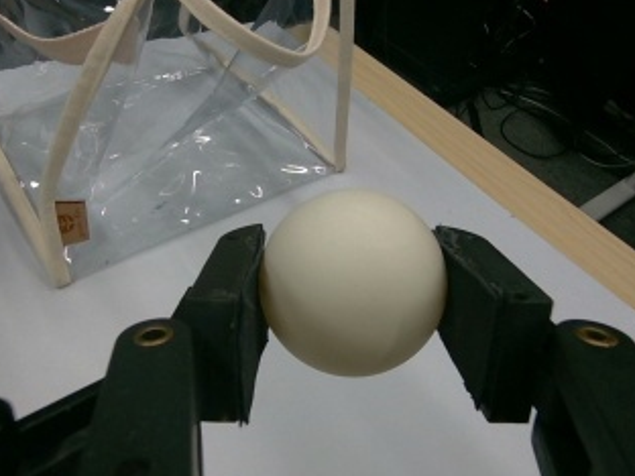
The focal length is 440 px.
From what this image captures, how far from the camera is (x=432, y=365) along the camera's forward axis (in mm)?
292

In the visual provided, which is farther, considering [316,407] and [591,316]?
[591,316]

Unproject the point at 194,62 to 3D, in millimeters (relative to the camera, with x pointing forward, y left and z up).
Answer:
(475, 133, 191)

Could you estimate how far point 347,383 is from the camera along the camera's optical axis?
0.28m

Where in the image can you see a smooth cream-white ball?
(351, 279)

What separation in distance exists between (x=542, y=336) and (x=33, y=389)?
27.5 cm

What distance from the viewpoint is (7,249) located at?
304 millimetres

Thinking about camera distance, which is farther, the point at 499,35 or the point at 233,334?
the point at 499,35

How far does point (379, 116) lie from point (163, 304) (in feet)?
0.97

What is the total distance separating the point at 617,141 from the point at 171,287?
5.916 ft

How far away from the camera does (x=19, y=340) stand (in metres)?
0.27

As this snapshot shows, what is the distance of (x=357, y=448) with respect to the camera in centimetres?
25.3

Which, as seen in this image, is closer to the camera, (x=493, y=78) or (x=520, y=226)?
(x=520, y=226)

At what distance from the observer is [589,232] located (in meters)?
0.42

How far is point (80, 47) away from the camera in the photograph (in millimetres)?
243

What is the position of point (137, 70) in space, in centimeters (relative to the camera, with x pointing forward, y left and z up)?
(45.2, 18.7, 17.4)

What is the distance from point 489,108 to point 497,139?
7.12 inches

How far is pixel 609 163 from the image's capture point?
4.995 ft
